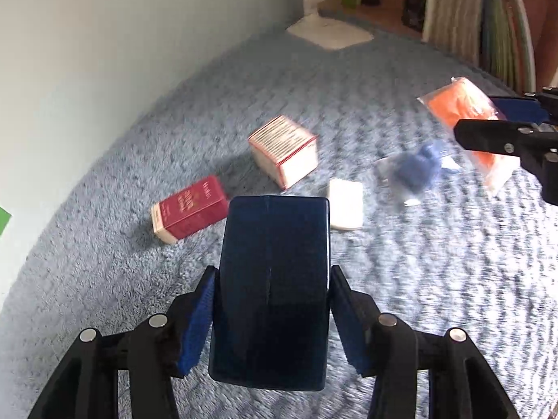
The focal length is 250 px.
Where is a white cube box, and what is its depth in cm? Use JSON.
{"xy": [284, 149], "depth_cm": 19.2}
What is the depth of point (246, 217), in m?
0.117
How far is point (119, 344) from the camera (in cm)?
6.4
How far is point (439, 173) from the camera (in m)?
0.203
